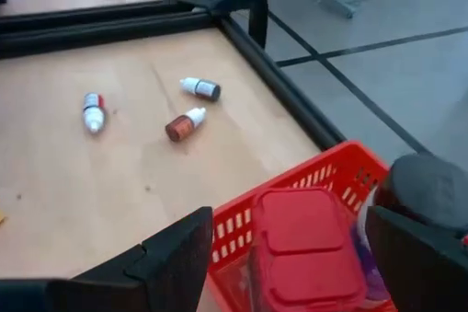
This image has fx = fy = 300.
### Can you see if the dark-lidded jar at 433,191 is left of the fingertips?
No

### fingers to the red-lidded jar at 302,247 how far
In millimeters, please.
40

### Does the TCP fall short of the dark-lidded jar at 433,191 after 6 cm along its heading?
No

